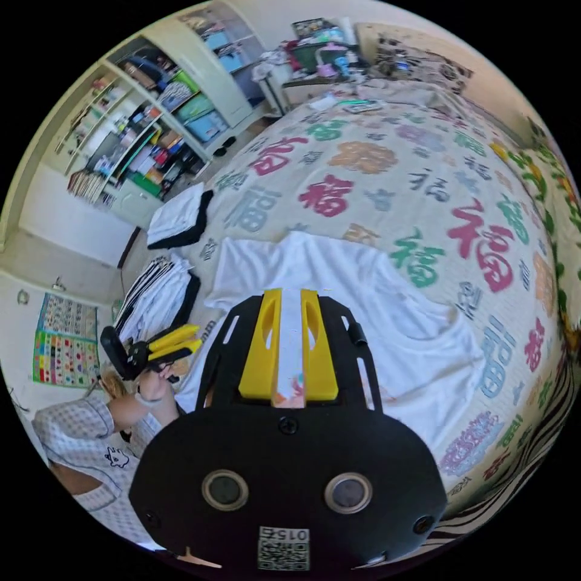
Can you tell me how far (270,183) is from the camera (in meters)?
0.514

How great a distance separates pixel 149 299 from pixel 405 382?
29.47 inches

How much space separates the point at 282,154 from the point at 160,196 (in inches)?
102.33

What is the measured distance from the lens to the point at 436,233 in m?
0.305

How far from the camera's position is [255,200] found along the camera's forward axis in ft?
1.689

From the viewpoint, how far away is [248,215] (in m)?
0.508

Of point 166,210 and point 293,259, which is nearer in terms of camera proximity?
point 293,259

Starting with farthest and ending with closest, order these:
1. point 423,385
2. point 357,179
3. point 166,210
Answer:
point 166,210, point 357,179, point 423,385

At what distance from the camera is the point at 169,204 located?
22.27 inches

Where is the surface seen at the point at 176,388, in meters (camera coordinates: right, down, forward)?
(-0.396, 0.322, 0.461)

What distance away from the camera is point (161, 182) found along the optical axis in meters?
1.838

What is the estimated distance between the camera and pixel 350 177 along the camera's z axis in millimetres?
416

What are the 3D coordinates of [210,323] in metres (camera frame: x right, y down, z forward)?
(-0.235, 0.082, 0.468)

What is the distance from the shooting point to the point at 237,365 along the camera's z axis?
0.225ft

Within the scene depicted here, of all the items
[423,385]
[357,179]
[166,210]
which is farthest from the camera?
[166,210]

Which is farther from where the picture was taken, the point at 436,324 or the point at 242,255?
the point at 242,255

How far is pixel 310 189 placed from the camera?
1.483 feet

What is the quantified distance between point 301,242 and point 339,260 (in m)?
0.110

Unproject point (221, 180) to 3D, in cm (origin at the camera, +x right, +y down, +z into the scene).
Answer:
(-30.4, -50.7, 61.3)

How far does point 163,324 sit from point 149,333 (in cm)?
6.4

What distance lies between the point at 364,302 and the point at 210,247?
508 mm

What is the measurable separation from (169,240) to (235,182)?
0.352 meters
